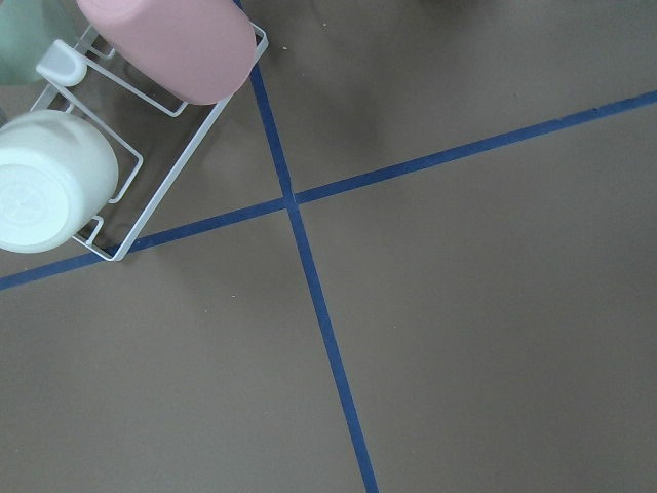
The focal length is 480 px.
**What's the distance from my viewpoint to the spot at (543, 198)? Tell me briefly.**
Its depth is about 39 cm.

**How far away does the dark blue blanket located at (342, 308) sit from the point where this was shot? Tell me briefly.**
I can't tell, because I don't see any dark blue blanket.

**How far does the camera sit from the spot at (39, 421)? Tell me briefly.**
About 39 cm from the camera.

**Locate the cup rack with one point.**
(134, 135)

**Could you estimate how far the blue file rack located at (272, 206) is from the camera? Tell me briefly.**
I'd need a view that shows the blue file rack, and this one doesn't.

